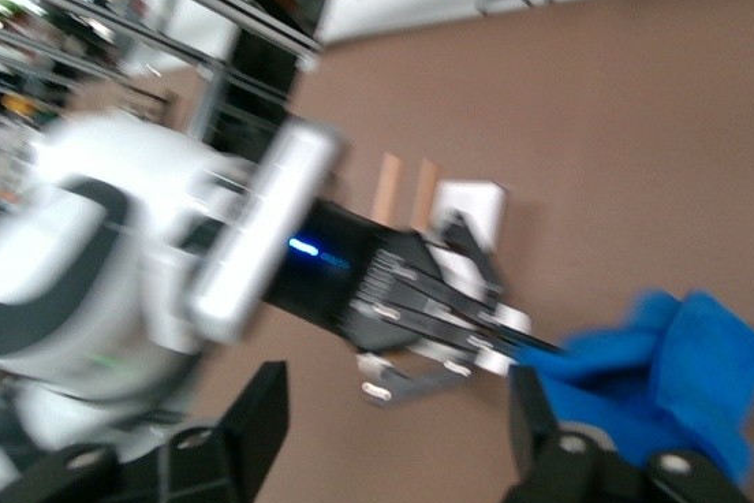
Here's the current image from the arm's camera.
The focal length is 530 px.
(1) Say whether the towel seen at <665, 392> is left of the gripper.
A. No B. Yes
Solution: A
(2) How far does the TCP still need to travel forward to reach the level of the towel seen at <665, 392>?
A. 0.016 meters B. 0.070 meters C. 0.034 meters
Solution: C
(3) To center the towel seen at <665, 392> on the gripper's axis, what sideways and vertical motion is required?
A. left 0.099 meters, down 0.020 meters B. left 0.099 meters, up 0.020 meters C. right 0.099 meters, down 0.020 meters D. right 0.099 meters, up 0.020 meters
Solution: C
